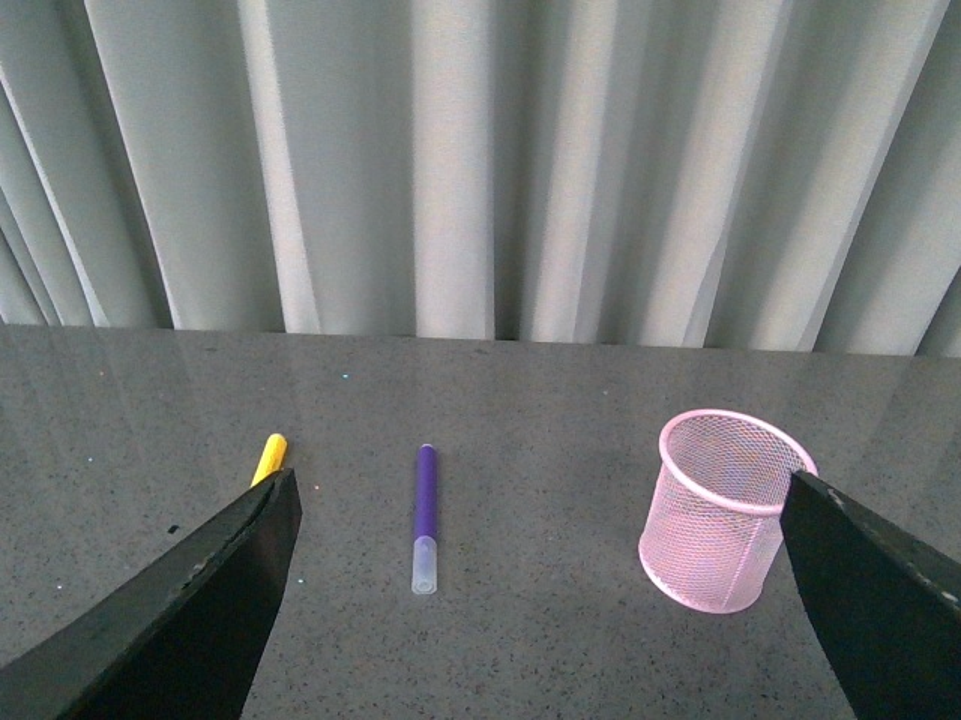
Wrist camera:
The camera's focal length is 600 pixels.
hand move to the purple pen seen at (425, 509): Left: 0.047m, down: 0.231m, forward: 0.243m.
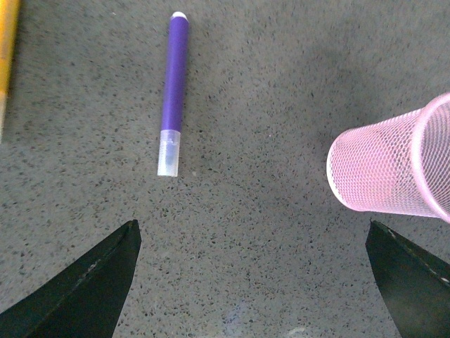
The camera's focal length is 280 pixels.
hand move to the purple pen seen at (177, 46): Left: 0.046m, up: 0.046m, forward: 0.165m.
